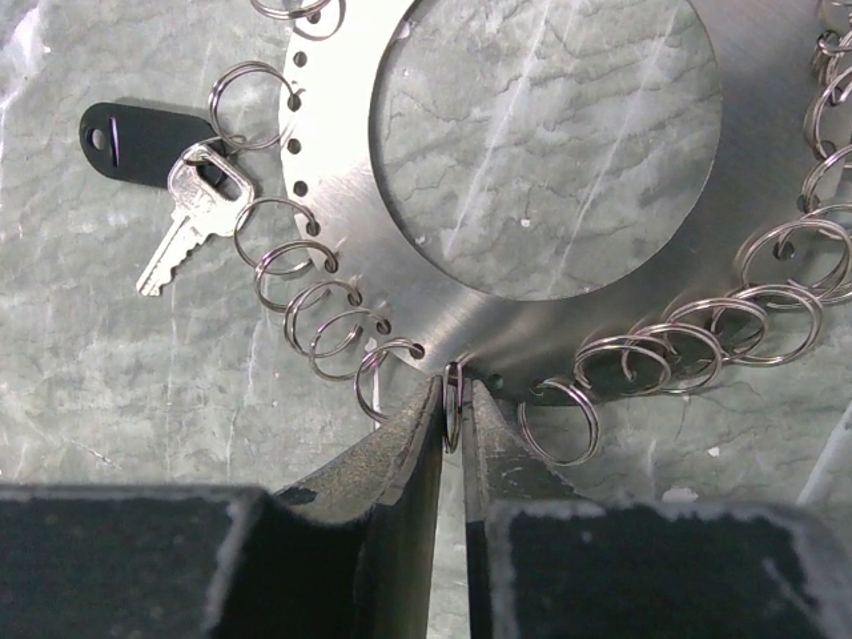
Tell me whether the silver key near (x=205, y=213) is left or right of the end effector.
left

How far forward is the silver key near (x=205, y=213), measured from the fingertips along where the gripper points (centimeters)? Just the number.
5.0

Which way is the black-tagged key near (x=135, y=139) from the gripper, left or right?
left

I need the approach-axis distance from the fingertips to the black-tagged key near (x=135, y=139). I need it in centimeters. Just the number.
6.6

